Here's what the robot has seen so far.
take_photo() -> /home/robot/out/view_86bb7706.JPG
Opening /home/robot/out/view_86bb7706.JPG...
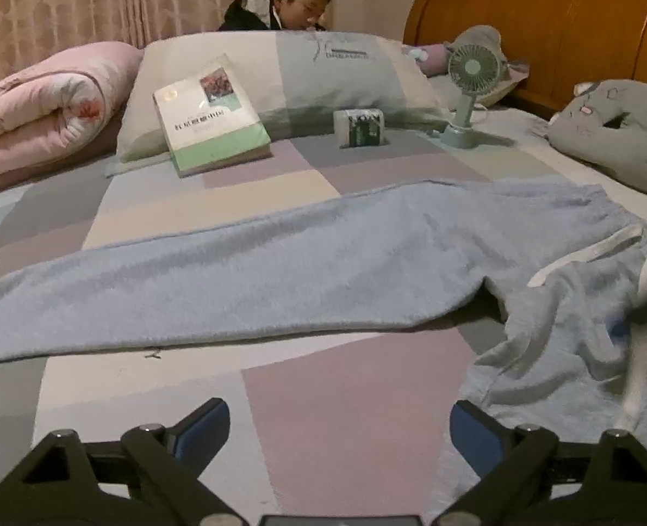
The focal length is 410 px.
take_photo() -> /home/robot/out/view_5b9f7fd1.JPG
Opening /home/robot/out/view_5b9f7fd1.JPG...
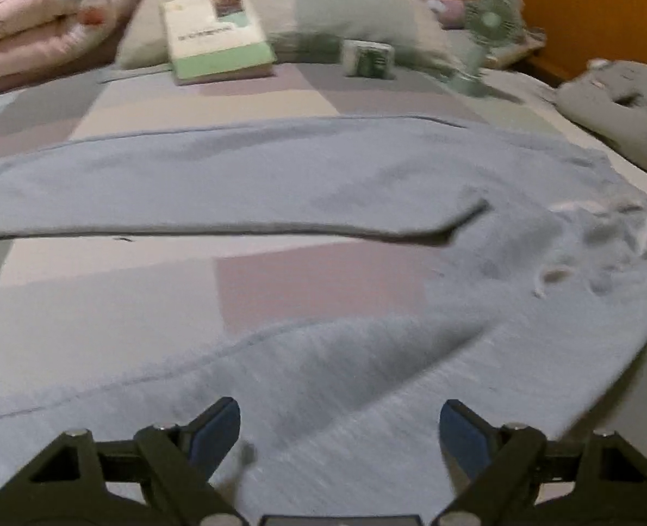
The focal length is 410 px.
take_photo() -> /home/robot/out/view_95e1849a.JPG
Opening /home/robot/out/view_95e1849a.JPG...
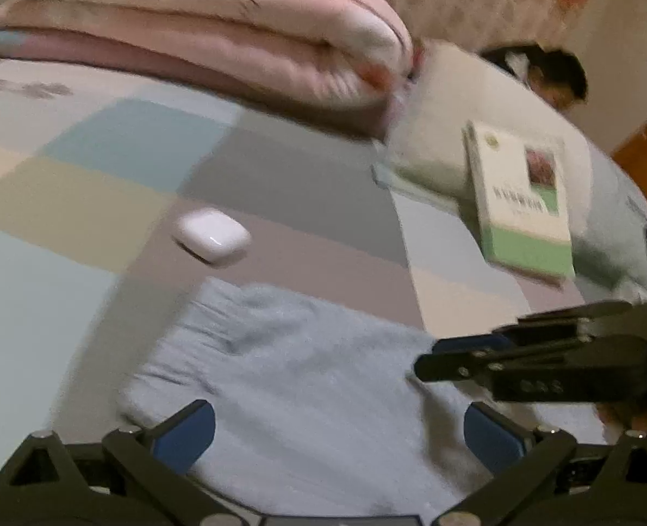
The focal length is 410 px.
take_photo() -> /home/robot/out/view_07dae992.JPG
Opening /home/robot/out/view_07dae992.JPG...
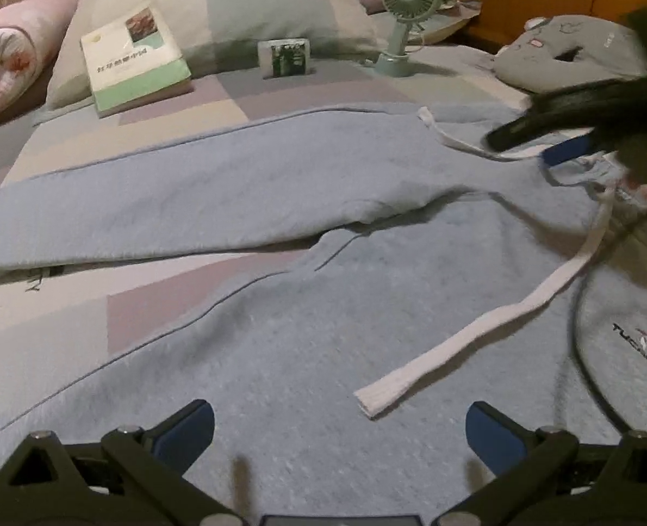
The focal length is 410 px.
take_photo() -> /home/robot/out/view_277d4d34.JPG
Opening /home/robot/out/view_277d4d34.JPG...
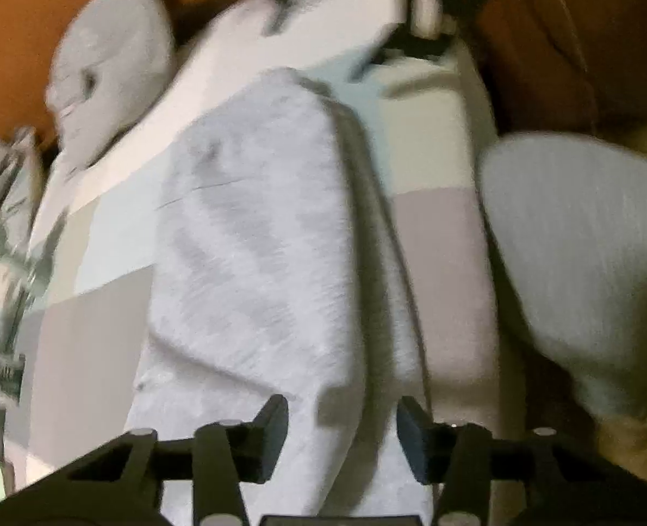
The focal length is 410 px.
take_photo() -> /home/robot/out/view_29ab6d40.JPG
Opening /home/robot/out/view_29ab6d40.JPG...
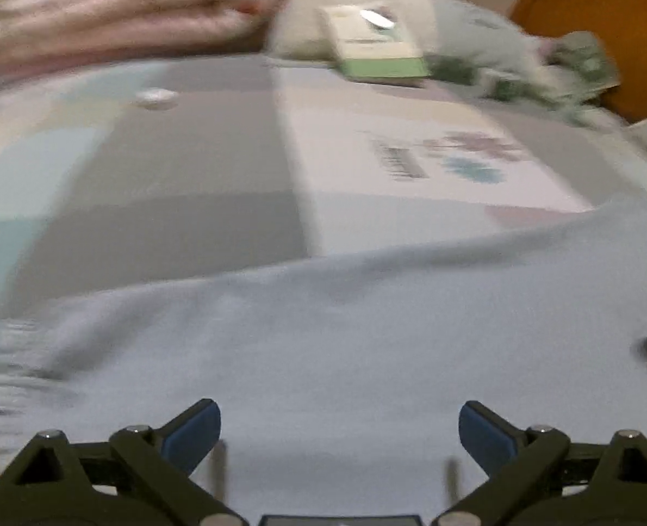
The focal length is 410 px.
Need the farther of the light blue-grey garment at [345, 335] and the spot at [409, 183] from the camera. The spot at [409, 183].
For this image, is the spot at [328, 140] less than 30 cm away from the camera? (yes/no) No.
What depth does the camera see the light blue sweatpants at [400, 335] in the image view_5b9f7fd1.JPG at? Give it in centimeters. 19.2 cm.
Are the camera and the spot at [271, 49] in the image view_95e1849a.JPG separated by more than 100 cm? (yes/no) No.
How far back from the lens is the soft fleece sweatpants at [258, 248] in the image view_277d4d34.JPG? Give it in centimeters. 28.8 cm.
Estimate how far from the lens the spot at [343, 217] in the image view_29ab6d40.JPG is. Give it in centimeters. 32.2 cm.
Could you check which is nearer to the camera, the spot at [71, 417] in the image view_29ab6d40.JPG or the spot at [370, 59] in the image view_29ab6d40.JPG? The spot at [71, 417] in the image view_29ab6d40.JPG.
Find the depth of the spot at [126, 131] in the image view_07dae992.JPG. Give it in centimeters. 48.5 cm.
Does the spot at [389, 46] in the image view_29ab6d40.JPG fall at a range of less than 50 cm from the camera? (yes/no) No.
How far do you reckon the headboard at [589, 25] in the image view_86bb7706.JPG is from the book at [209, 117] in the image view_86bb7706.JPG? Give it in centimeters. 96.8 cm.
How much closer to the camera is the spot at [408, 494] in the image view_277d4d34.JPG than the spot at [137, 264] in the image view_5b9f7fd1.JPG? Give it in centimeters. 8.7 cm.
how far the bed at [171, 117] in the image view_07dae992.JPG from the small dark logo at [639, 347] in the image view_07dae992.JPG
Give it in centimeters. 58.2 cm.
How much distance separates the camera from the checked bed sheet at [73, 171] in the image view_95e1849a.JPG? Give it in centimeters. 33.3 cm.
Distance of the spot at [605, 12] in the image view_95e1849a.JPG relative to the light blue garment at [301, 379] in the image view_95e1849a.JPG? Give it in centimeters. 266.3 cm.
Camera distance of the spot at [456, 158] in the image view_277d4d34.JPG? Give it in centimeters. 24.5 cm.
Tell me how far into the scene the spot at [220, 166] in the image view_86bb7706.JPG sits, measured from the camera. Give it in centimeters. 65.8 cm.
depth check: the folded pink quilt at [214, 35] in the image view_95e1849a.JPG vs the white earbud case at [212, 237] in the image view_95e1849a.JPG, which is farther The folded pink quilt.
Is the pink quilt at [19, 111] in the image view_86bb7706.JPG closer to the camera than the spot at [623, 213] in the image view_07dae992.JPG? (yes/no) No.
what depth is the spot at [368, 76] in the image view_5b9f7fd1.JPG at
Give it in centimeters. 65.3 cm.
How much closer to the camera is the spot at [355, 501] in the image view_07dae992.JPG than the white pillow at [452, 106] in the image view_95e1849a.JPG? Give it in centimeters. 46.4 cm.
